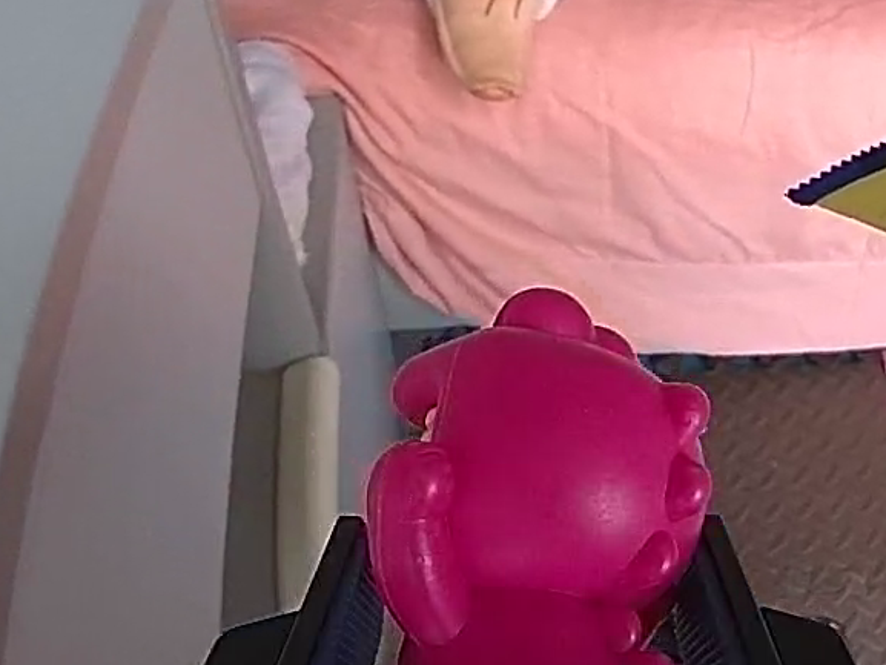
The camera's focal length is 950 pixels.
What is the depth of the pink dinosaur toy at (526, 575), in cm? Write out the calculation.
True span ≈ 3.2 cm
Opposite edges: (377, 585), (684, 566)
Span in pixels = sqrt((684 - 377)^2 + (585 - 566)^2) = 308 px
Distance from the camera = focal length * true span / span in pixels = 950 * 3.2 / 308 = 9.9 cm
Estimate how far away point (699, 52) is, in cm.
77.1
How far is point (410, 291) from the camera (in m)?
0.916
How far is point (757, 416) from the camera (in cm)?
104.4
